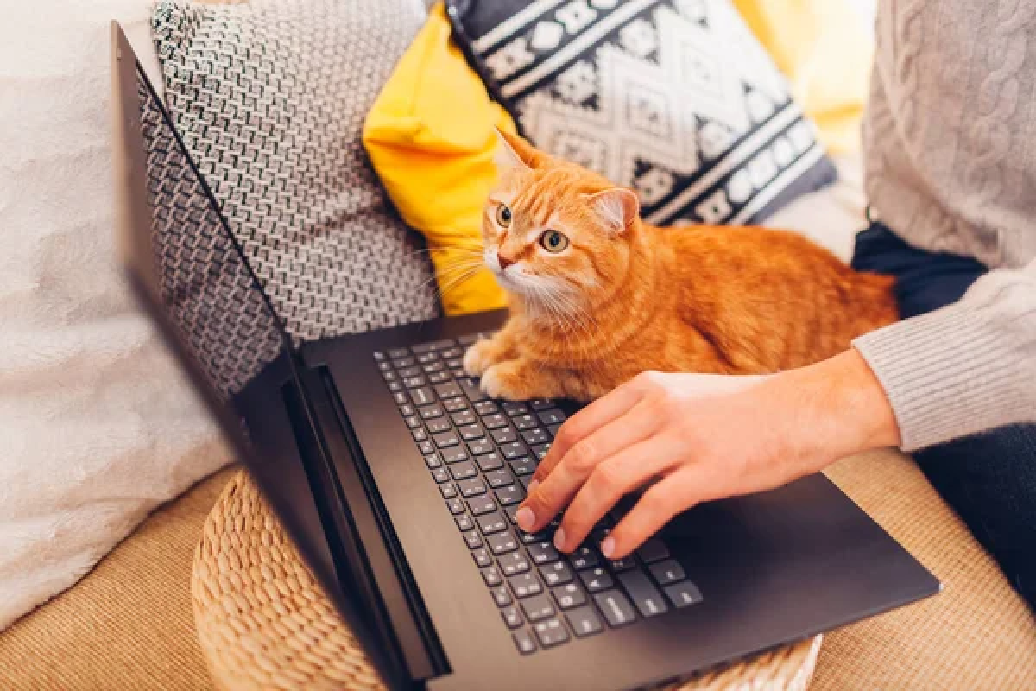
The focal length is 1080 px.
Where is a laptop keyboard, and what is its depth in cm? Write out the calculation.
Location: (492, 496)
Edge pixels: (396, 348), (613, 624)
Size in pixels = √((613 − 396)² + (624 − 348)²) = 351 px
Actual size ≈ 20.5 cm
Distance = focal length × actual size / size in pixels = 1080 × 20.5 / 351 = 63.1 cm
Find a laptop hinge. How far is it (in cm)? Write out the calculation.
Location: (361, 527)
Edge pixels: (299, 365), (423, 676)
Size in pixels = √((423 − 299)² + (676 − 365)²) = 335 px
Actual size ≈ 19.4 cm
Distance = focal length × actual size / size in pixels = 1080 × 19.4 / 335 = 62.5 cm
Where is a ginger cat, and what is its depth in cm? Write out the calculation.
Location: (648, 289)
Edge pixels: (486, 261), (897, 316)
Size in pixels = √((897 − 486)² + (316 − 261)²) = 415 px
Actual size ≈ 30.4 cm
Distance = focal length × actual size / size in pixels = 1080 × 30.4 / 415 = 79.1 cm
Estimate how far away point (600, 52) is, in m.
0.927
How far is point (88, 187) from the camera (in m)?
0.720
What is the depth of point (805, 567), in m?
0.605
